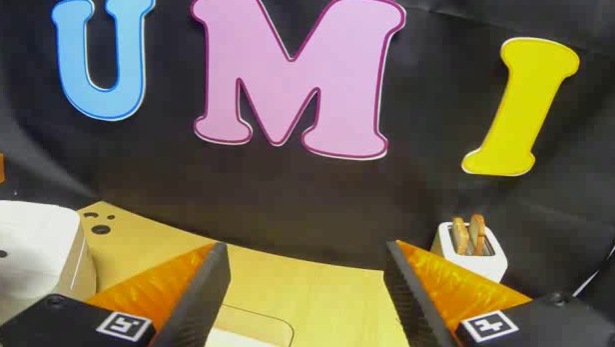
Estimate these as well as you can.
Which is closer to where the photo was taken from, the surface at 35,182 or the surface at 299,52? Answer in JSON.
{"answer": "surface at 299,52"}
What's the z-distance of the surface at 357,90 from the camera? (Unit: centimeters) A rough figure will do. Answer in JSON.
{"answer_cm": 50}
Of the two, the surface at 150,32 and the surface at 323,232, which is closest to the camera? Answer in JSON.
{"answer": "surface at 150,32"}
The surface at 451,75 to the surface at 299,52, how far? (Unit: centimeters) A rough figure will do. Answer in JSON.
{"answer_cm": 26}
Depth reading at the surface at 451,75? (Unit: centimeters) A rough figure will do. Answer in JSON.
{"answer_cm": 46}
